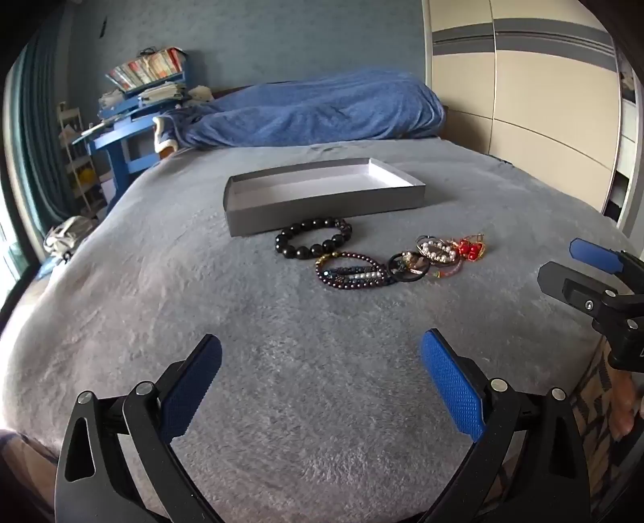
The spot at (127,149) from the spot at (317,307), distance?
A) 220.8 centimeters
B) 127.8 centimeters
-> A)
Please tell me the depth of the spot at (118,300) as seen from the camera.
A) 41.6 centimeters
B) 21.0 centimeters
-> B)
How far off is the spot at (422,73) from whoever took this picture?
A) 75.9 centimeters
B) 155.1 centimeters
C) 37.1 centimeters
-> B)
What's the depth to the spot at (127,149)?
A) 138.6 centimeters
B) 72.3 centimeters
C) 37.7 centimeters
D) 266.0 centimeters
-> A)
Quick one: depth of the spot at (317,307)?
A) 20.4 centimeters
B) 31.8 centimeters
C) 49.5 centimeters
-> A)
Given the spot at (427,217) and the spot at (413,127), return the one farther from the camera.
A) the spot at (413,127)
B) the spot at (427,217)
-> A)
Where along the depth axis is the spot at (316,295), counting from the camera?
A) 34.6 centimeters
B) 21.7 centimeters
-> B)
